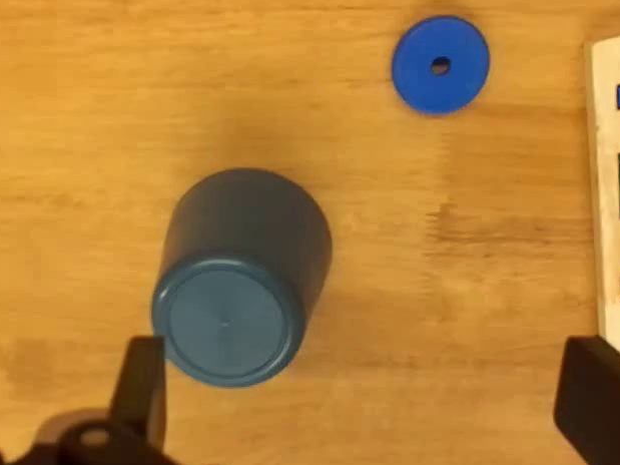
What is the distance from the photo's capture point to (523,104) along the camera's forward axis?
323 mm

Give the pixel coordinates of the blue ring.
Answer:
(423, 82)

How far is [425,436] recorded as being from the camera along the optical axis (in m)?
0.379

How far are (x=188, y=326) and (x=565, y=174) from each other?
17.6 cm

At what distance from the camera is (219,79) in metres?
0.323

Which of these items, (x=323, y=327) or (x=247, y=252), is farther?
(x=323, y=327)

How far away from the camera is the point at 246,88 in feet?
1.063

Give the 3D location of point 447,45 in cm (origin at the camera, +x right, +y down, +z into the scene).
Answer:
(5.5, -7.6, 31.2)

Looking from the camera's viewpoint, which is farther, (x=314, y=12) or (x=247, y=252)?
(x=314, y=12)

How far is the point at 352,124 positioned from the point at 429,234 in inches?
2.43

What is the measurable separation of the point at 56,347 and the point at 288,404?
0.412 ft

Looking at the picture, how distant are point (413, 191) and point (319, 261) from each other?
54 mm

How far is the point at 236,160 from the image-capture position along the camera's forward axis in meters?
0.335

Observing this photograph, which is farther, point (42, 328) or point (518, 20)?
point (42, 328)

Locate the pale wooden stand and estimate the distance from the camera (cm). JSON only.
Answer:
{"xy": [613, 238], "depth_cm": 33.3}

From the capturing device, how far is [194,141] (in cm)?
33.3

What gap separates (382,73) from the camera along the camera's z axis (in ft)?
1.049

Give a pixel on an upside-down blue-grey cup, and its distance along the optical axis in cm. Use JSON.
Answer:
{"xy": [228, 318], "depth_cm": 26.8}

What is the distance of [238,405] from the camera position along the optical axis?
1.240ft

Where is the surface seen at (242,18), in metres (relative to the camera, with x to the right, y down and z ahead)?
(-0.029, -0.090, 0.314)
